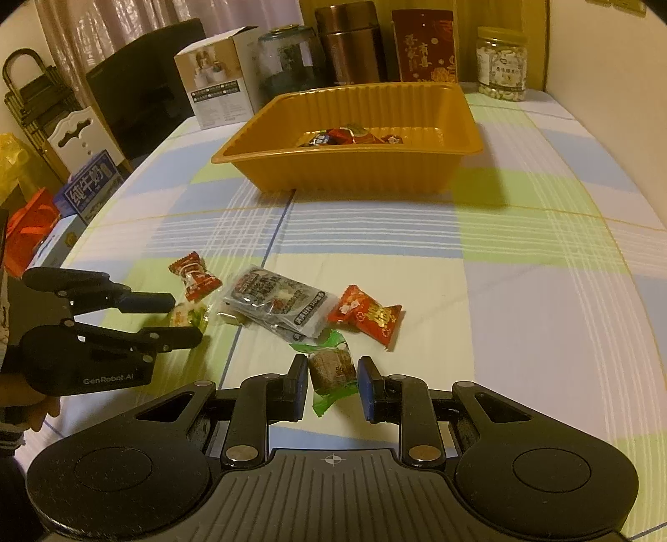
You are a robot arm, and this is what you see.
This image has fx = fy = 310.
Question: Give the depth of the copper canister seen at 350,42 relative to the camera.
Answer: 0.407 m

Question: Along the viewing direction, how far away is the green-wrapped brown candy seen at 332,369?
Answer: 0.134 m

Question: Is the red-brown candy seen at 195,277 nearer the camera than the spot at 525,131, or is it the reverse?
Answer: The red-brown candy seen at 195,277

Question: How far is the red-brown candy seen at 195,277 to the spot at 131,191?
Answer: 0.326 m

